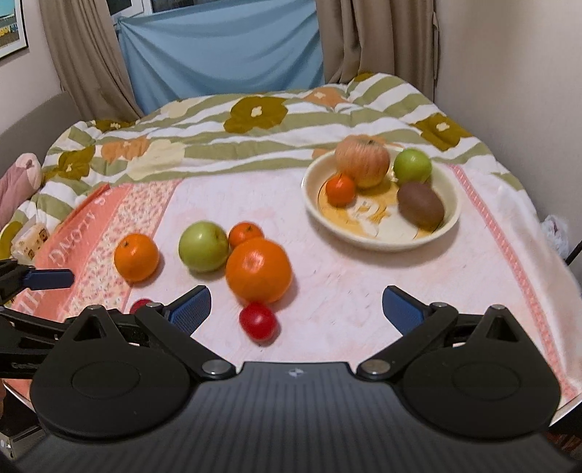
Query: Seen from the camera, does reaching the brown kiwi near 421,206 from its right put the hand between the big orange near 259,275 and the brown kiwi near 421,206?
Result: No.
Query: Suppose a bug flipped the camera feed horizontally. Would the brown kiwi near 421,206 then show up to the right or left of the big orange near 259,275?
Result: Left.
